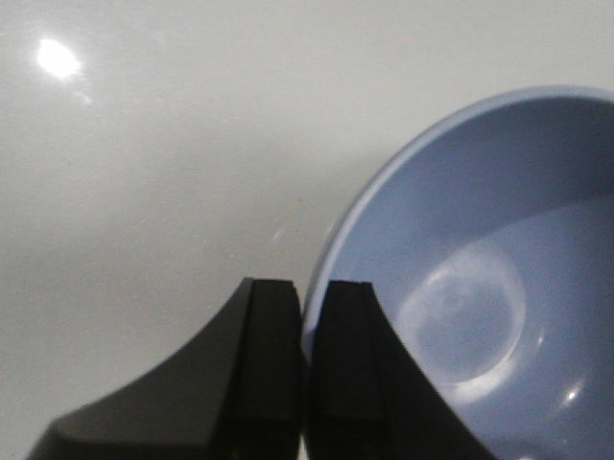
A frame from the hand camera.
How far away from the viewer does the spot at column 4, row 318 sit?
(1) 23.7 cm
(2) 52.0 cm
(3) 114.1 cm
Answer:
(1)
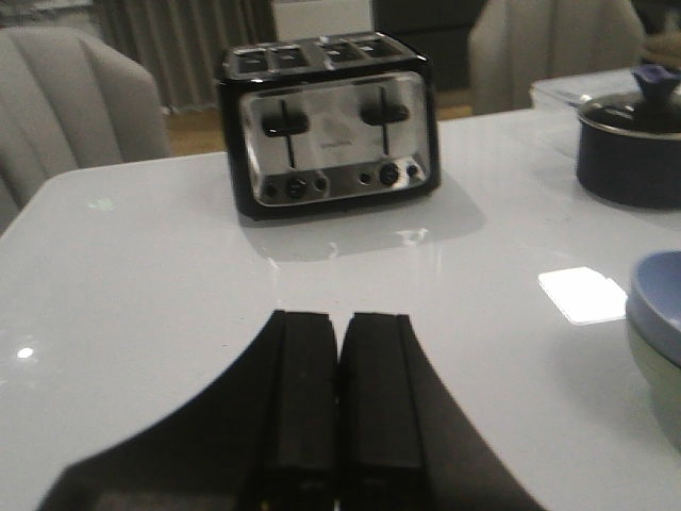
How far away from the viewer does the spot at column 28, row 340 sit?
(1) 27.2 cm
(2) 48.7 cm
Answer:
(2)
